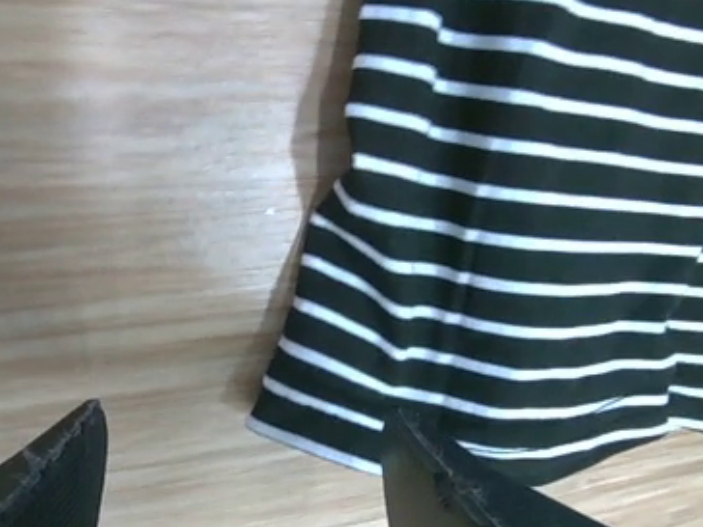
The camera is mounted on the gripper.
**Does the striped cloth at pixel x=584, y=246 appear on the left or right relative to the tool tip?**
Right!

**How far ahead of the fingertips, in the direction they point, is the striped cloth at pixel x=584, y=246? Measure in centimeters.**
4.3 centimeters in the pointing direction.

